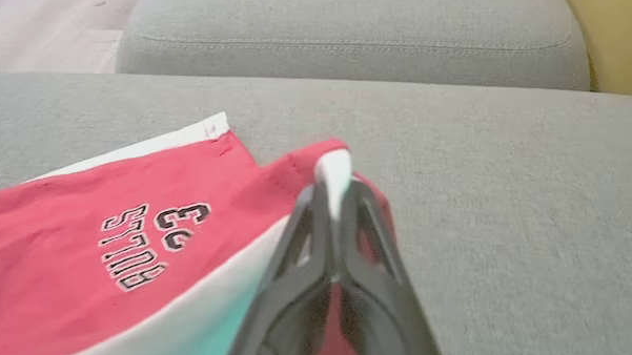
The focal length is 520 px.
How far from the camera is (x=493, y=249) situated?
0.960 feet

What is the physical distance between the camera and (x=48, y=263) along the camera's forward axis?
27.8 centimetres

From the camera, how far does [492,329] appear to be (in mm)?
258

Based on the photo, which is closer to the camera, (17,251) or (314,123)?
(17,251)

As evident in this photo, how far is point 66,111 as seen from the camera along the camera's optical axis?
16.06 inches

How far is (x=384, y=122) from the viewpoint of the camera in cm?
38.8

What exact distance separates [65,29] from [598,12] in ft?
4.022

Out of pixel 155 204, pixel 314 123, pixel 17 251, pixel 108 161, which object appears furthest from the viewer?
pixel 314 123

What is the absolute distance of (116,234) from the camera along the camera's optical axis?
0.959 ft

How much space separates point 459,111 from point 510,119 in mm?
39

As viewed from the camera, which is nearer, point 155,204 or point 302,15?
point 155,204

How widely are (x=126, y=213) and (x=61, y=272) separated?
48 millimetres

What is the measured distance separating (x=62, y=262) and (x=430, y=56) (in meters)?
0.419

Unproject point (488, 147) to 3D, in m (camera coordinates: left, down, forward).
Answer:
(-0.122, -0.021, 0.362)

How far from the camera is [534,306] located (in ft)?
0.874

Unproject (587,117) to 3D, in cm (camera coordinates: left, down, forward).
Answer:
(-21.4, -4.8, 39.9)

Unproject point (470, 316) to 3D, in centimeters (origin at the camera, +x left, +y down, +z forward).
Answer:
(-7.8, 7.0, 26.2)

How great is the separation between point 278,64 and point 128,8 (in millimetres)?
1005

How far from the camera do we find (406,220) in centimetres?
30.7

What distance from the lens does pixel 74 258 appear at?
280mm

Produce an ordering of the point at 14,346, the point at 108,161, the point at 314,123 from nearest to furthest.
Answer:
the point at 14,346, the point at 108,161, the point at 314,123

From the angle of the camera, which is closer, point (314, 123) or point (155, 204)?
point (155, 204)

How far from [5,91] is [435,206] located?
1.208 feet
